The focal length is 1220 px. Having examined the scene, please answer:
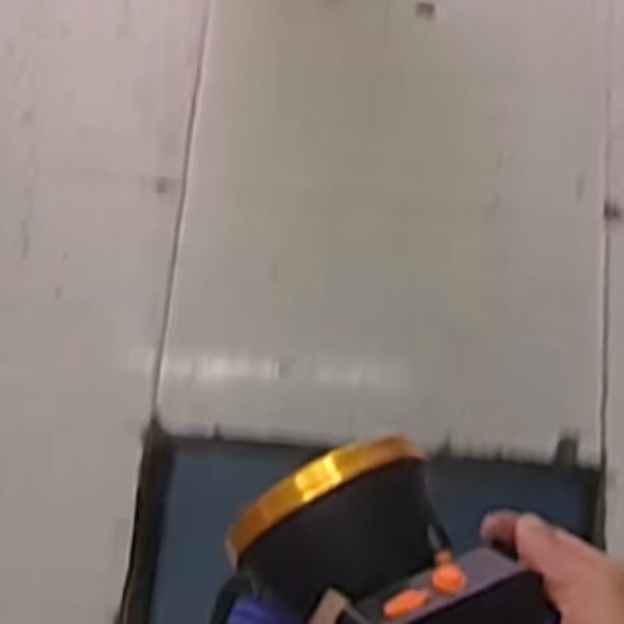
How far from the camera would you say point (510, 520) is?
53.3 centimetres

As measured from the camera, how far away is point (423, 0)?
1.87 m

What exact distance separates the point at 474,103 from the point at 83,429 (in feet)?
2.43

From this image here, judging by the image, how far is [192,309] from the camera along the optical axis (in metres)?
1.77

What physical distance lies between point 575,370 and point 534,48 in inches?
19.39

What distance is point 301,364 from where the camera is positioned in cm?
173.0

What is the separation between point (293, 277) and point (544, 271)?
0.36 m

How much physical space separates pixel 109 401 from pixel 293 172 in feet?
1.41

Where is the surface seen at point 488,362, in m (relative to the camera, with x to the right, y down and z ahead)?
(0.251, 0.071, 1.726)

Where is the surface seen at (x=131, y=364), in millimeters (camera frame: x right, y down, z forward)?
(-254, 73, 1741)

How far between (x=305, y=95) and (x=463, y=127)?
24.5 cm

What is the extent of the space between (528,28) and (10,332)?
0.89 m

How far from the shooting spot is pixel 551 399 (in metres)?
1.71

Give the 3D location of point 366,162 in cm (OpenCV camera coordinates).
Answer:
(8.1, -22.2, 181.2)

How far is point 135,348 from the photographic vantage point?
1.75 m

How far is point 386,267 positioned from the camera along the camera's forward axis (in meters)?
1.77

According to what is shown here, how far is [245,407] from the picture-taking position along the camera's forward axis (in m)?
1.71

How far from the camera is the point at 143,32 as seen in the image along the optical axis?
1.89m
